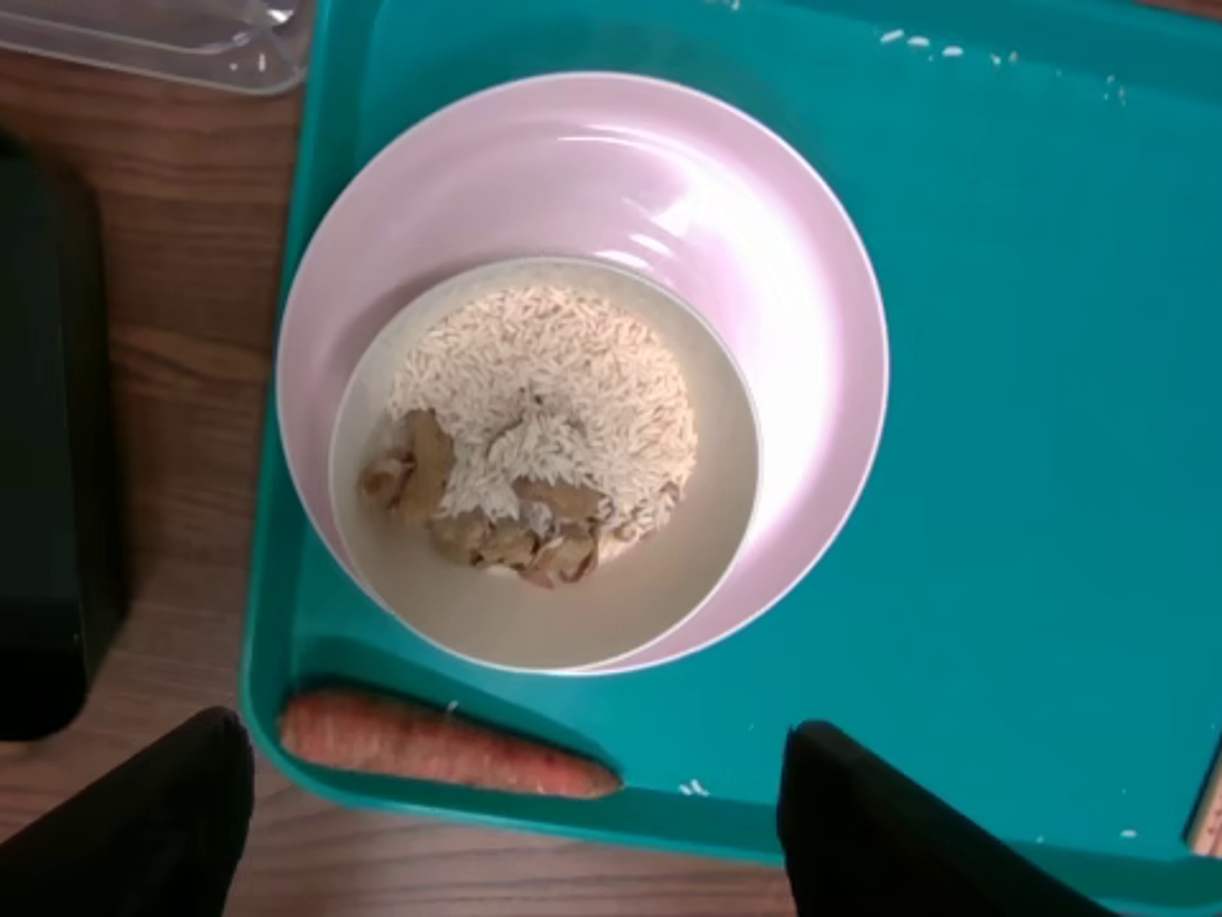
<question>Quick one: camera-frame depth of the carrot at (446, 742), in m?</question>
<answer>I'd estimate 0.29 meters.</answer>
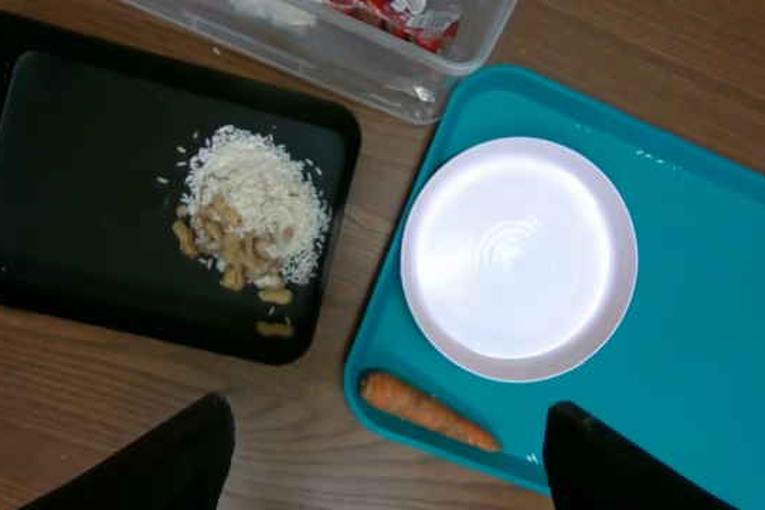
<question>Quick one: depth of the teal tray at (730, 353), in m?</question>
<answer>I'd estimate 0.39 meters.</answer>
